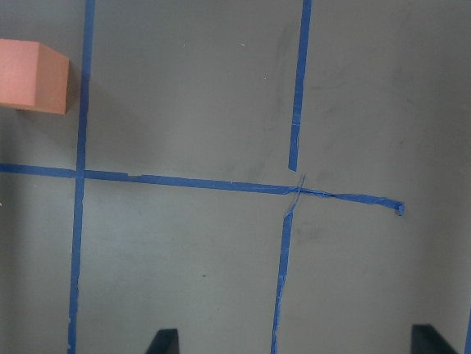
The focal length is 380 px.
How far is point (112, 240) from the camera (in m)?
0.451
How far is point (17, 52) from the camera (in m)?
0.371
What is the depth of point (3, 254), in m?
0.449
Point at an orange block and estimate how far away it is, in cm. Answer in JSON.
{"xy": [34, 70], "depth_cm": 37.3}
